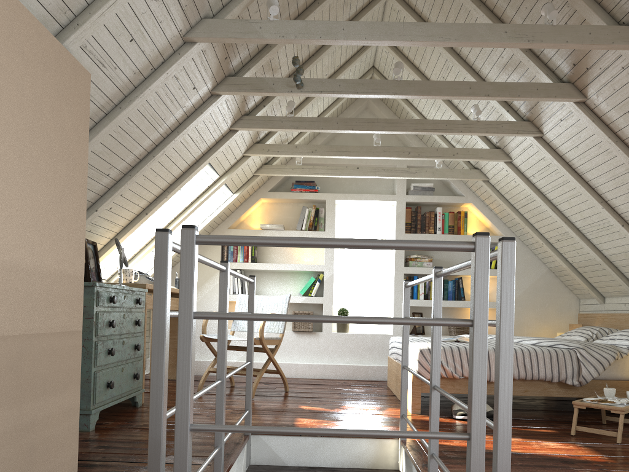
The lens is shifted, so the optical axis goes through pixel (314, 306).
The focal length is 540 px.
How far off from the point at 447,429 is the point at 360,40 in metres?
2.08

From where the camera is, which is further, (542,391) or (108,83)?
(542,391)

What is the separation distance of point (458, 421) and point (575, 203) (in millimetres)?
1912

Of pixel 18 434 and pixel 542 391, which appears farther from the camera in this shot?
pixel 542 391

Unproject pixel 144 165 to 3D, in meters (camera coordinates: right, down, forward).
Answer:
(-0.98, -0.81, 3.11)

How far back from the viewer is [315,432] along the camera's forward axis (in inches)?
46.9

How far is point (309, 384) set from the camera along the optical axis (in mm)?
4847

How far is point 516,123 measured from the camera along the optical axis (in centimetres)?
362

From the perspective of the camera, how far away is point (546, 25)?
242cm

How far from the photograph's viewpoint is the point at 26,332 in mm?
1697

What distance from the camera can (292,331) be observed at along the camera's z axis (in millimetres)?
5369

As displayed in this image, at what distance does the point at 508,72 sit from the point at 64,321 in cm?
299

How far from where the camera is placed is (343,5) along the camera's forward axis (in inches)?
135

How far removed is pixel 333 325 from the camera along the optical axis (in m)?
5.56

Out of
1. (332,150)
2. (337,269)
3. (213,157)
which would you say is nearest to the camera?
(213,157)

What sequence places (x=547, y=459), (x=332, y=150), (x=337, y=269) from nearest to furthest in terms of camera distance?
(x=547, y=459) < (x=332, y=150) < (x=337, y=269)

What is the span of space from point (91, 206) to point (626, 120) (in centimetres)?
300

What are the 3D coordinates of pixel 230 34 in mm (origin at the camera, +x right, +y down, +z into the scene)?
(-383, -1234, 2451)

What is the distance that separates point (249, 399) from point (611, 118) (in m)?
2.50

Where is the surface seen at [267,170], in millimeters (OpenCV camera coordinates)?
(-423, -1220, 4858)

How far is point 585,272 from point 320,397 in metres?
2.61

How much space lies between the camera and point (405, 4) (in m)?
3.70

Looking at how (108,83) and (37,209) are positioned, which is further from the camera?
(108,83)
